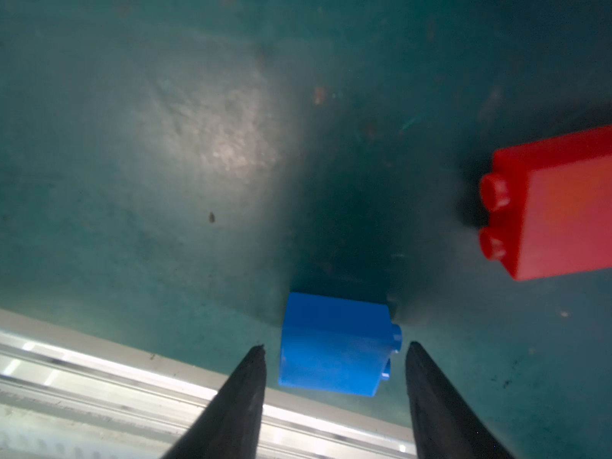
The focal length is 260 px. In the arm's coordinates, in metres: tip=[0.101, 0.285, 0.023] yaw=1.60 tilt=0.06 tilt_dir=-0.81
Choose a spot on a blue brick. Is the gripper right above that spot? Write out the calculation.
Blue brick: pixel (331, 358)
Going straight down, the gripper lands at: (328, 368)
Gap right in the image ≈ 0.001 m
Gap up in the image ≈ 0.006 m
Image right, in the arm's axes = (cos(yaw), sin(yaw)) = (cos(1.60), sin(1.60)) = (-0.029, 1.000)
Image up, in the arm's axes = (-sin(yaw), cos(yaw)) = (-1.000, -0.029)
Move = gap right · image right + gap up · image up = 0.001 · (-0.029, 1.000) + 0.006 · (-1.000, -0.029) = (-0.006, 0.001) m
Target = tip + move = (0.101, 0.285) + (-0.006, 0.001) = (0.095, 0.286) m
Distance to move = √((-0.006)² + 0.001²) = 0.006 m
Lined up (within 0.02 m)? 0.006 < 0.02, so yes
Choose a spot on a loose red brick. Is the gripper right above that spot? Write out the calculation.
Loose red brick: pixel (597, 203)
Going straight down, the gripper lands at: (328, 368)
Gap right in the image ≈ 0.069 m
Gap up in the image ≈ 0.063 m
Image right, in the arm's axes = (cos(yaw), sin(yaw)) = (cos(1.60), sin(1.60)) = (-0.029, 1.000)
Image up, in the arm's axes = (-sin(yaw), cos(yaw)) = (-1.000, -0.029)
Move = gap right · image right + gap up · image up = 0.069 · (-0.029, 1.000) + 0.063 · (-1.000, -0.029) = (-0.065, 0.067) m
Target = tip + move = (0.101, 0.285) + (-0.065, 0.067) = (0.036, 0.352) m
Distance to move = √((-0.065)² + 0.067²) = 0.093 m
Lined up (within 0.02 m)? 0.093 ≥ 0.02, so no
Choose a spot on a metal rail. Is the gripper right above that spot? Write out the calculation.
Metal rail: pixel (80, 381)
Going straight down, the gripper lands at: (328, 368)
Gap right in the image ≈ -0.126 m
Gap up in the image ≈ -0.039 m
Image right, in the arm's axes = (cos(yaw), sin(yaw)) = (cos(1.60), sin(1.60)) = (-0.029, 1.000)
Image up, in the arm's axes = (-sin(yaw), cos(yaw)) = (-1.000, -0.029)
Move = gap right · image right + gap up · image up = -0.126 · (-0.029, 1.000) + (-0.039) · (-1.000, -0.029) = (0.043, -0.125) m
Target = tip + move = (0.101, 0.285) + (0.043, -0.125) = (0.144, 0.160) m
Distance to move = √(0.043² + (-0.125)²) = 0.132 m
Lined up (within 0.02 m)? 0.132 ≥ 0.02, so no
